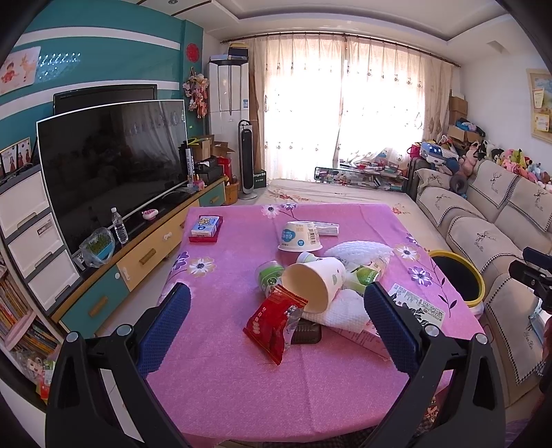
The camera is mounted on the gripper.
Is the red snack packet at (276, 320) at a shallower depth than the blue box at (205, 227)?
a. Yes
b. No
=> a
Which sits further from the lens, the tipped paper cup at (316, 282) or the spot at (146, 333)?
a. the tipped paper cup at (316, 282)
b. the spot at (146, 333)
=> a
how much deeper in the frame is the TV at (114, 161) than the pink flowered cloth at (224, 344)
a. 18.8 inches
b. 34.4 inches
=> b
